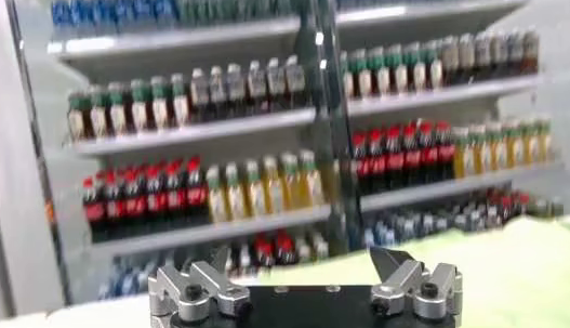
How far back from the lens is point column 202, row 237? Round it. Spell it out. Answer: one hundred twenty-four centimetres
Where along the depth axis is point column 558, row 205, counting from the camera? Round it. Spell it out. Answer: one hundred forty-five centimetres
Is point column 468, row 269 in front of point column 71, row 75, as seen from the camera? Reply YES or NO. Answer: YES
Is distance camera to point column 51, row 40 smaller than 240 centimetres? Reply YES or NO. Answer: YES
